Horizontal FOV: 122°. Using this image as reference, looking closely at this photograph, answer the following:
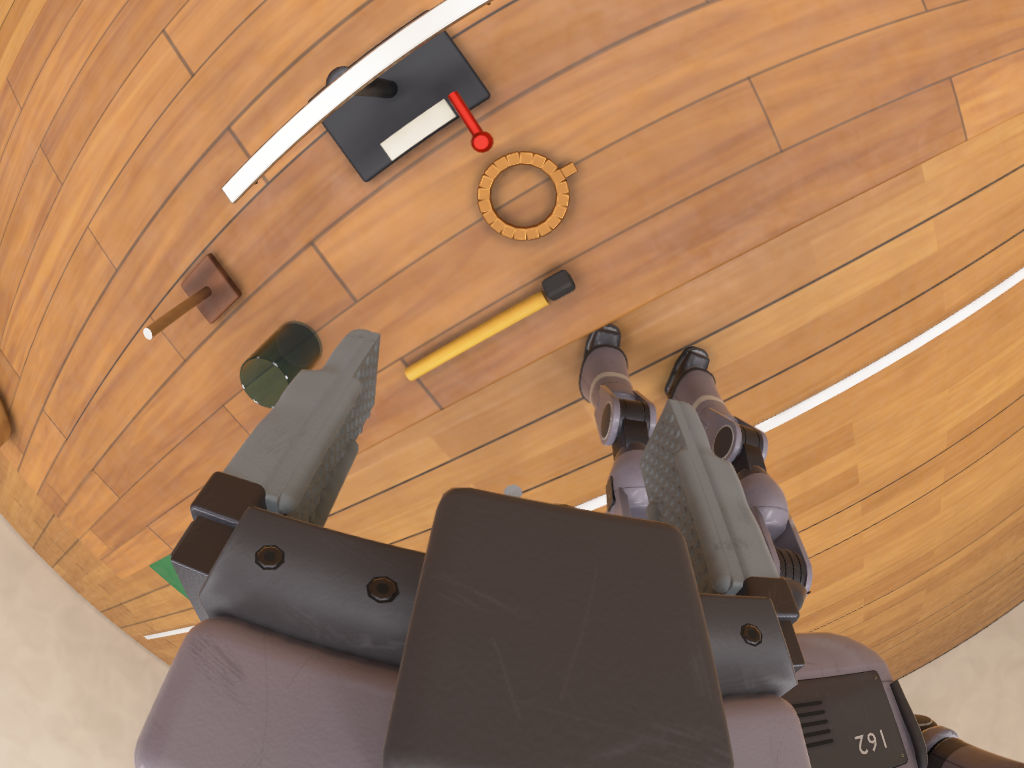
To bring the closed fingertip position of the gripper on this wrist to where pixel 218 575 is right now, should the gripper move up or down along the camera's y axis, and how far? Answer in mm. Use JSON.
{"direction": "down", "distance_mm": 22}

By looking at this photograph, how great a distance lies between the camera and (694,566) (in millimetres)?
109

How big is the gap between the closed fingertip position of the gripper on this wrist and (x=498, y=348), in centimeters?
48.1

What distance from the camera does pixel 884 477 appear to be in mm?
1681

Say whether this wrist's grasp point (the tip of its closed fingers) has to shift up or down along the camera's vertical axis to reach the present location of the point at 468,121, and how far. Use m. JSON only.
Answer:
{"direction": "up", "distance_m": 0.265}

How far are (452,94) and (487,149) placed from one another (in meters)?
0.072

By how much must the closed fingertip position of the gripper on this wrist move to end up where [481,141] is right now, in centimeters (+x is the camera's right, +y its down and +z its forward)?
(-3.2, -23.9, 26.5)

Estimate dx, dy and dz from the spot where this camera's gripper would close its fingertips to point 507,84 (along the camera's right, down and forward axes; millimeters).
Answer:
(-7, -337, 305)

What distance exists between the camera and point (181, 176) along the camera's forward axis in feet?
1.695

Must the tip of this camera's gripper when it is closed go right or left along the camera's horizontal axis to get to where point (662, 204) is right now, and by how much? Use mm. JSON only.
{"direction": "right", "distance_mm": 176}

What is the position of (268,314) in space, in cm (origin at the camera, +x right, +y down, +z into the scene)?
(-34.7, -9.9, 62.4)

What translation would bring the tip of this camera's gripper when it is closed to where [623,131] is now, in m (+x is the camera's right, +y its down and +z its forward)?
(0.124, -0.291, 0.326)

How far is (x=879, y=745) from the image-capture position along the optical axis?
34.2 cm

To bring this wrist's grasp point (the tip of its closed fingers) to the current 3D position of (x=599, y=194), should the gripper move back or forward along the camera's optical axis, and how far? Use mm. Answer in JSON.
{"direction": "forward", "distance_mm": 366}

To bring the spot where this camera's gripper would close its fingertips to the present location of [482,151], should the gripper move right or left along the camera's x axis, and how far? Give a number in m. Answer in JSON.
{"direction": "left", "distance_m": 0.031}

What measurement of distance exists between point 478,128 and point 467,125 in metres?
0.012

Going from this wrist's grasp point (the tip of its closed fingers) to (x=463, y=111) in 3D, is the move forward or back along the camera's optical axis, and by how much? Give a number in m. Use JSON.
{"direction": "forward", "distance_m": 0.267}

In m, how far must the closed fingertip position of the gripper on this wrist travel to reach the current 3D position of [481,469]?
1.595

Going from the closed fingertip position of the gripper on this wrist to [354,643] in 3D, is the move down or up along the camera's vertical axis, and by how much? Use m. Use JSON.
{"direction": "down", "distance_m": 0.028}
